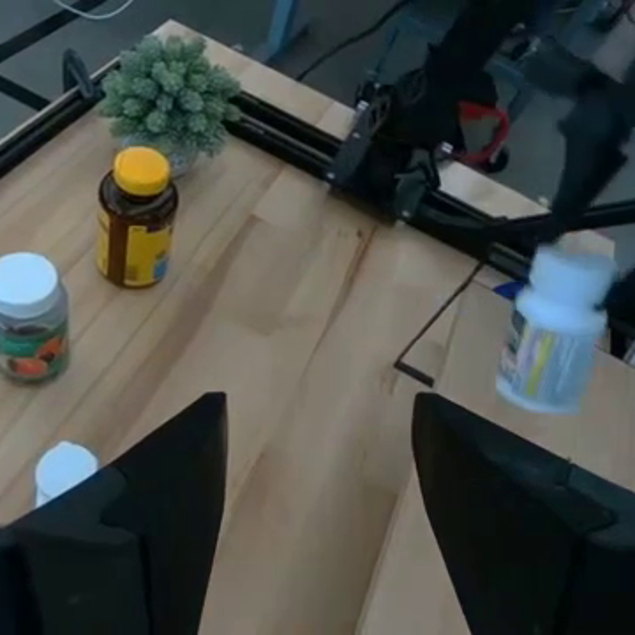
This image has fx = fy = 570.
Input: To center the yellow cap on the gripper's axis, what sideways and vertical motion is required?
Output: Left: 12.5 cm, then up: 1.1 cm
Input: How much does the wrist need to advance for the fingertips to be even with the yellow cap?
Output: 41.1 cm
